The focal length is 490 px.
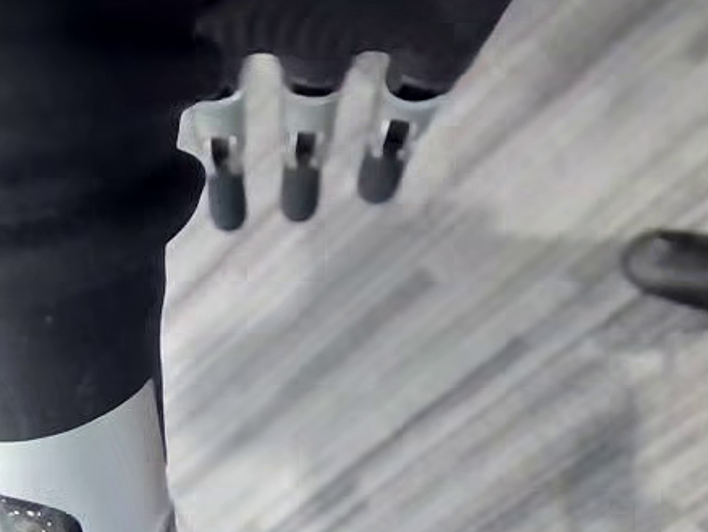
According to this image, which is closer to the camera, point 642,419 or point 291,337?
point 642,419

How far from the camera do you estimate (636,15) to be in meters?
0.60

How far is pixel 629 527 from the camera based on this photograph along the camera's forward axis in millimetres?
500

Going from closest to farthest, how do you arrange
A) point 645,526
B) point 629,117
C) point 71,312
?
point 71,312 < point 645,526 < point 629,117

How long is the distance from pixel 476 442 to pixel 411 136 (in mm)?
481

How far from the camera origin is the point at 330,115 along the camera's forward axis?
4.88 inches

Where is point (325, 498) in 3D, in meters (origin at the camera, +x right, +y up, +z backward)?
(-0.035, -0.278, -0.580)

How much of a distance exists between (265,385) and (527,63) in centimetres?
50.7

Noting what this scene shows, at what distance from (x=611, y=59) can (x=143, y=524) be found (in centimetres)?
67.2

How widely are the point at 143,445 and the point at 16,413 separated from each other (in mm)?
19

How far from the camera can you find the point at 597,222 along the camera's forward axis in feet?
1.85

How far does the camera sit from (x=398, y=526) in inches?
21.82

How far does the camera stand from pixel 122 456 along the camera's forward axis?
2.58 inches

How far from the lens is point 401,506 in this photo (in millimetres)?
556

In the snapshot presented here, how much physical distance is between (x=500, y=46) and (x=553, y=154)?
156 mm

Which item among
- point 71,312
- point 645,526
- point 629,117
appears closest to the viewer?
point 71,312

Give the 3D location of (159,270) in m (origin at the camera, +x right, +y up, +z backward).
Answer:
(-0.028, -0.001, -0.066)

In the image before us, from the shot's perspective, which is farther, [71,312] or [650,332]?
[650,332]

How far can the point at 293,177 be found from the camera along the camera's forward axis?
13.3cm

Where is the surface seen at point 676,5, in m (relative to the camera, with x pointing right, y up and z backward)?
(0.352, 0.288, -0.594)

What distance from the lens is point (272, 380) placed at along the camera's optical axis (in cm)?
61.7

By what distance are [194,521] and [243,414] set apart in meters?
0.16

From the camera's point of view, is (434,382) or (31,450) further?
(434,382)
